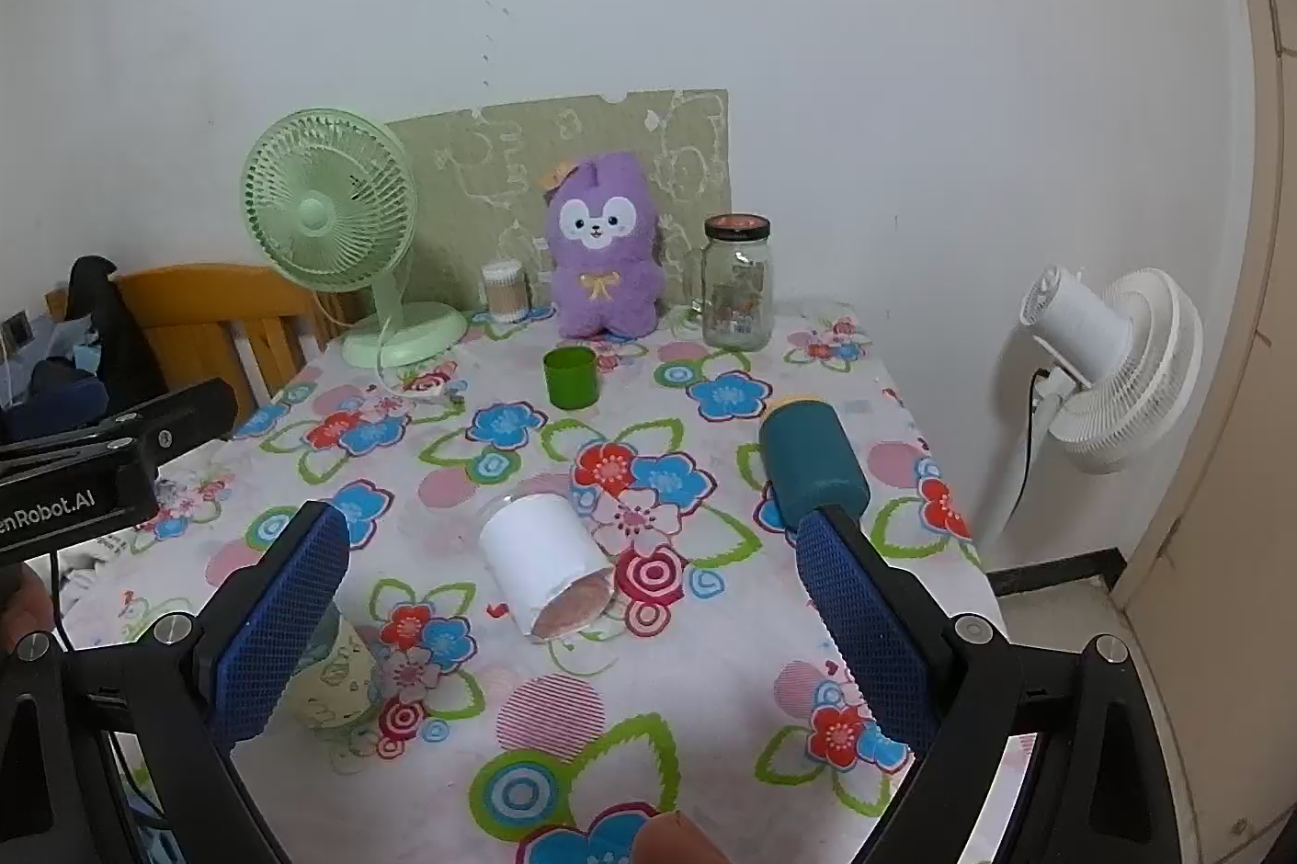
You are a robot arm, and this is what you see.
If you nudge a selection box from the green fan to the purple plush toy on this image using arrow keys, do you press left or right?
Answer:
right
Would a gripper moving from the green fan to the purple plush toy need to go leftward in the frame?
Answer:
no
